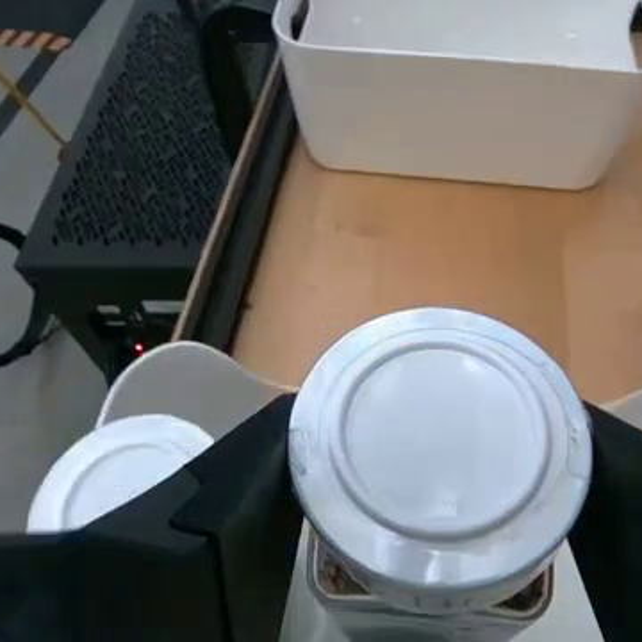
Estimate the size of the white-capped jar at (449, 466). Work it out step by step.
True span ~ 4.4 cm
Edge pixels: (331, 348), (548, 565)
Span in pixels = sqrt((548 - 331)**2 + (565 - 348)**2) = 307 px
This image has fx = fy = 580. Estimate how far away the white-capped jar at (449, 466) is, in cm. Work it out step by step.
Distance from the camera = focal length * true span / span in pixels = 580 * 4.4 / 307 = 8.3 cm
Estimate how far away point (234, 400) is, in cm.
20.2
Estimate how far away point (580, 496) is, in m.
0.080
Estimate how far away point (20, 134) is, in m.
1.622
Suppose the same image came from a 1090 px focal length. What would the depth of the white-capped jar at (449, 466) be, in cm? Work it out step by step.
Distance from the camera = focal length * true span / span in pixels = 1090 * 4.4 / 307 = 15.6 cm
